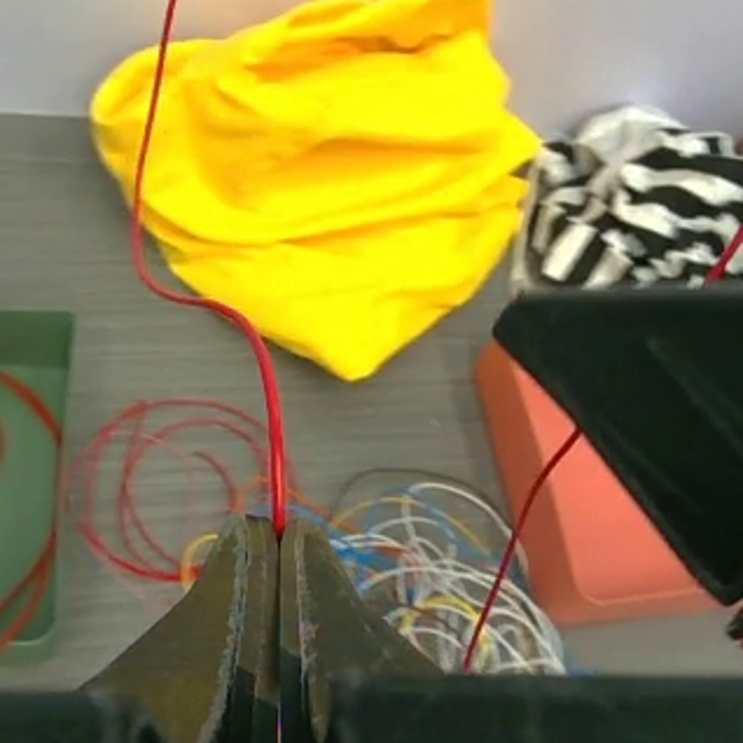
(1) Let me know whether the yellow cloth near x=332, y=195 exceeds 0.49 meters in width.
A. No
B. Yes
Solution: A
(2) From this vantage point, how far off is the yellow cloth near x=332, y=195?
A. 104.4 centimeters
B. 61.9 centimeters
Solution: B
